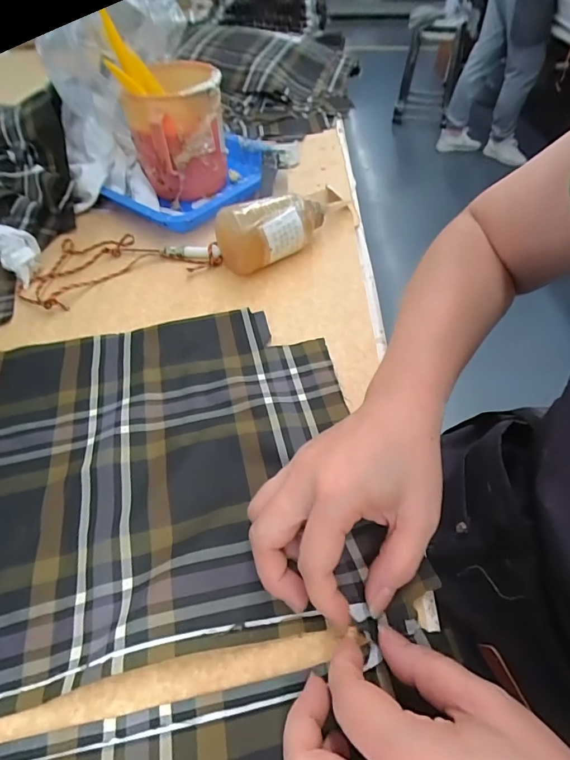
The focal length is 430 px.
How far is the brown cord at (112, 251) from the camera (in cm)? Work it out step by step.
Edge pixels: (21, 299), (216, 242)
Real size ≈ 22.2 cm
Size in the image = √((216 - 21)² + (299 - 242)²) = 203 px
Distance = focal length · real size / size in the image = 430 · 22.2 / 203 = 47.0 cm
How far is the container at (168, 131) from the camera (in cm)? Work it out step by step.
Edge pixels: (174, 60), (174, 201)
Real size ≈ 17.4 cm
Size in the image = 201 - 60 = 141 px
Distance = focal length · real size / size in the image = 430 · 17.4 / 141 = 53.1 cm
